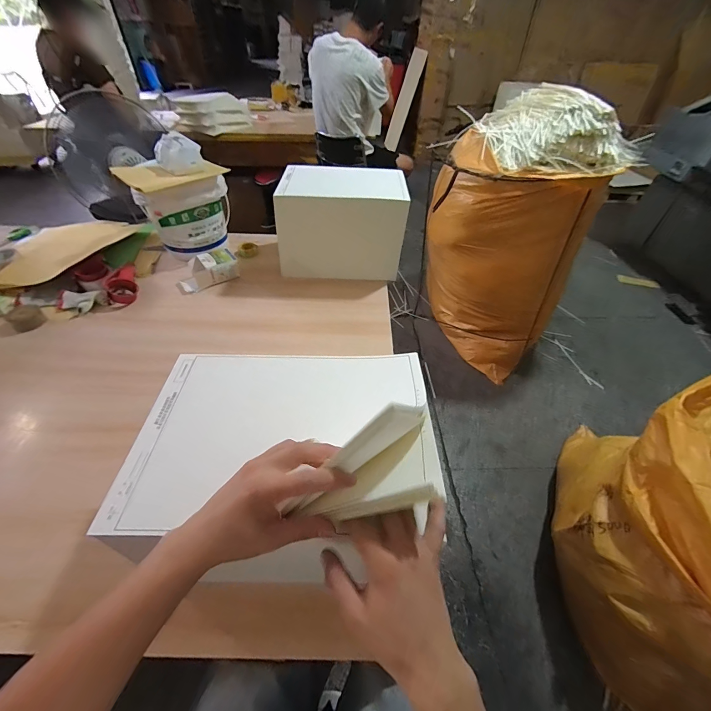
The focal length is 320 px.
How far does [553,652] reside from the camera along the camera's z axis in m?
1.06

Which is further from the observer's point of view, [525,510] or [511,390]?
[511,390]

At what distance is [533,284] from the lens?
147.1 cm

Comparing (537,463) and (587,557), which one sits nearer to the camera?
(587,557)

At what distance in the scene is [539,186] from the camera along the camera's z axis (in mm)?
1273

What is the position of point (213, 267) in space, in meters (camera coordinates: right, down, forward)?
(-0.411, -0.255, 0.938)

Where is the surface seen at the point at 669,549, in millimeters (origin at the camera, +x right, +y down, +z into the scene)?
(775, 478, 799)

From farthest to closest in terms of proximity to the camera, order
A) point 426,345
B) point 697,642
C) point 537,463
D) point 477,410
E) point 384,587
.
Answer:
1. point 426,345
2. point 477,410
3. point 537,463
4. point 697,642
5. point 384,587

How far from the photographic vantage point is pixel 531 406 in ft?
5.42

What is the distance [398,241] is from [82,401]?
3.045ft

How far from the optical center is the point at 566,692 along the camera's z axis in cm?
101.3

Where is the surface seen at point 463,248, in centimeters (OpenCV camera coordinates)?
(51.9, -51.4, 155.9)

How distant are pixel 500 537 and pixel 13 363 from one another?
62.40 inches

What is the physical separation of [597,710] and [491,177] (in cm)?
179.6

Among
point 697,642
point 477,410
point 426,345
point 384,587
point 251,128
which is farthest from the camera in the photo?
point 251,128

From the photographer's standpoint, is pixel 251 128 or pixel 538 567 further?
pixel 251 128

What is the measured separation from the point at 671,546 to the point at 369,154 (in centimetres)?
213.3

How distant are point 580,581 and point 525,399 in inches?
33.75

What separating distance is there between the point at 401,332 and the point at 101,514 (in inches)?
66.95

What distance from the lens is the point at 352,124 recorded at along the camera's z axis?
1.80 metres

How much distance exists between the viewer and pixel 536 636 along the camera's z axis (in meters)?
1.07

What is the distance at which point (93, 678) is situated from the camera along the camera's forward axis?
251 millimetres

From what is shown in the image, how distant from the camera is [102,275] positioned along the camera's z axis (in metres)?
0.91
